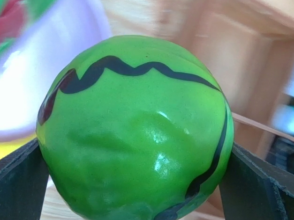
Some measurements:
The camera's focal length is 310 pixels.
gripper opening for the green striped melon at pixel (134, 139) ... 3 inches
